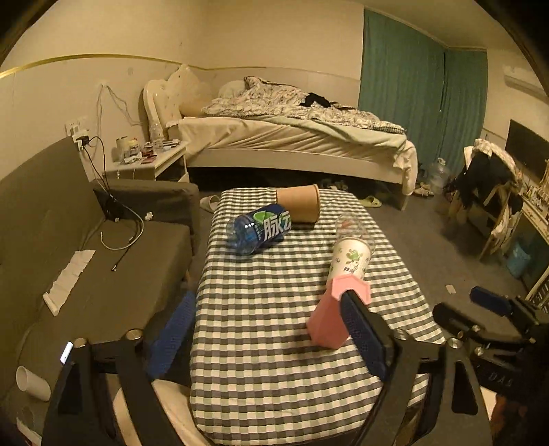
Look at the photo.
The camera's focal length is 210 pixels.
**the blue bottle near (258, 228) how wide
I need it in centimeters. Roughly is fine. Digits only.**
6

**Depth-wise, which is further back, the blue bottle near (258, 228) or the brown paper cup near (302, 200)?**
brown paper cup

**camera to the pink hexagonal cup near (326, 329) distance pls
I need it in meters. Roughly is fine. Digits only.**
0.23

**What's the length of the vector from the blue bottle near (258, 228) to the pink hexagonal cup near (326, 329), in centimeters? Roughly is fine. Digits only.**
20

